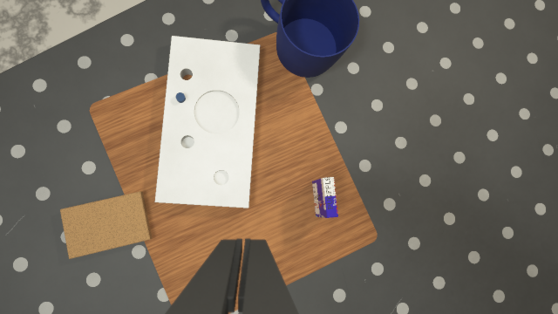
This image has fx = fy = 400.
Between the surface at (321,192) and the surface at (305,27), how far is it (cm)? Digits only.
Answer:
21
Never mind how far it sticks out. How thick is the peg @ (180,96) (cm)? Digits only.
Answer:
1
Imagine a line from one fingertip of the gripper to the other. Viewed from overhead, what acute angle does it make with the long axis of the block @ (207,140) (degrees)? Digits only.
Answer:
86
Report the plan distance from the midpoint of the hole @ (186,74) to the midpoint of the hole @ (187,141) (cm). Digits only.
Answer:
8
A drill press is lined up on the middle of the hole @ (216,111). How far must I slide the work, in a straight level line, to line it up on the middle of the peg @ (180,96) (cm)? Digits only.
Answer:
4
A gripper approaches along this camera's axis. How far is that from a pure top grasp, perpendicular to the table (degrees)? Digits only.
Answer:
10
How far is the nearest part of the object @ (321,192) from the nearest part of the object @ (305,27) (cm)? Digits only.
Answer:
13
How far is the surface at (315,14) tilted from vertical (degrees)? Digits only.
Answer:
6
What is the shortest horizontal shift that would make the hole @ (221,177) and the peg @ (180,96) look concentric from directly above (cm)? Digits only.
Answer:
10
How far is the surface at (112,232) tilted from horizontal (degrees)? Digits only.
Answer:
0
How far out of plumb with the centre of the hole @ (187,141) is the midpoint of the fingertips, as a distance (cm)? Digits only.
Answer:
10
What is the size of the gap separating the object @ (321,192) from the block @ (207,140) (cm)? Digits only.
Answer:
8
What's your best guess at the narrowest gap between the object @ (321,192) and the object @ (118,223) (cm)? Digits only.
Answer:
19
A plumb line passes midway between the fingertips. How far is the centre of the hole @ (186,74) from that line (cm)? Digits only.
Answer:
18
